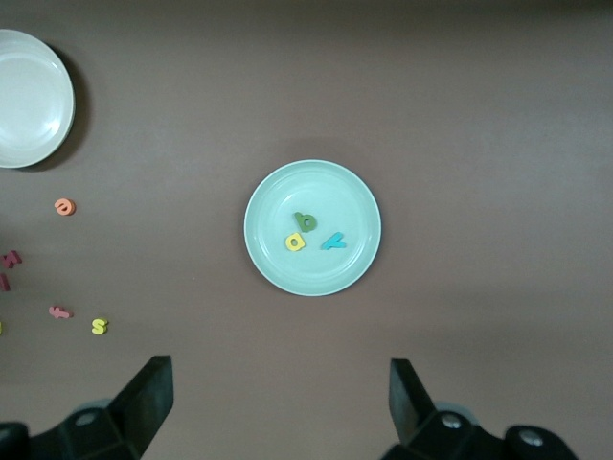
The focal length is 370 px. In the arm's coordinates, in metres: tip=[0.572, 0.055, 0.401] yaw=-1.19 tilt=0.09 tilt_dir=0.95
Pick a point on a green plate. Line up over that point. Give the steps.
Green plate: at (335, 203)
Going straight down, the gripper lands at: (313, 261)
Offset right in the picture ≈ 0.035 m
Offset up in the picture ≈ 0.086 m
Picture right, in the arm's axes = (cos(yaw), sin(yaw)) = (cos(-1.19), sin(-1.19)) = (0.372, -0.928)
Picture up, in the arm's axes = (-sin(yaw), cos(yaw)) = (0.928, 0.372)
Move = offset right · picture right + offset up · picture up = 0.035 · (0.372, -0.928) + 0.086 · (0.928, 0.372) = (0.093, 0.000) m
Goal = tip + move = (0.572, 0.055) + (0.093, 0.000) = (0.665, 0.055) m
Distance to move = √(0.093² + 0.000²) = 0.093 m
Lined up already (within 0.02 m)? 0.093 ≥ 0.02, so no
